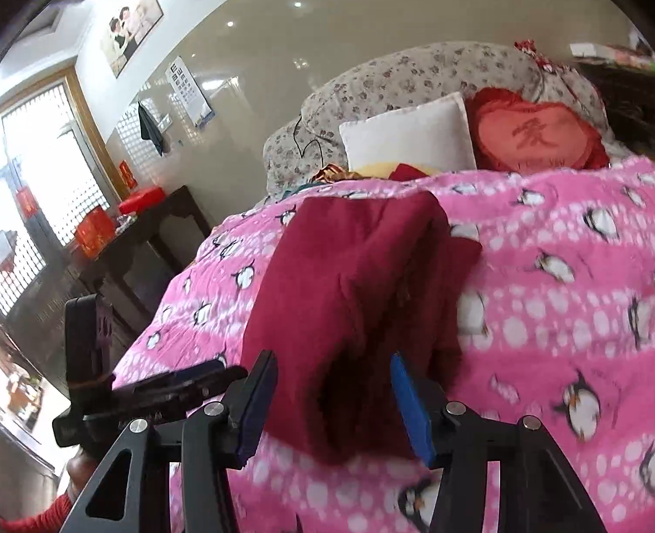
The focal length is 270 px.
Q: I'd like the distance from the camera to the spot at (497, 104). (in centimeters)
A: The spot at (497, 104) sits about 56.1cm away.
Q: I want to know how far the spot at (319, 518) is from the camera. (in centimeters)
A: Roughly 12.3cm from the viewpoint.
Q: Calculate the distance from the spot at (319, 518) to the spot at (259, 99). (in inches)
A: Close to 57.2in.
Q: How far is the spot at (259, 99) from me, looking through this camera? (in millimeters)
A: Roughly 1117mm from the viewpoint.
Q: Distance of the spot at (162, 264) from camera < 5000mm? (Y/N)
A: Y
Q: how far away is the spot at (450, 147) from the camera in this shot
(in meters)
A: Maybe 0.612m.
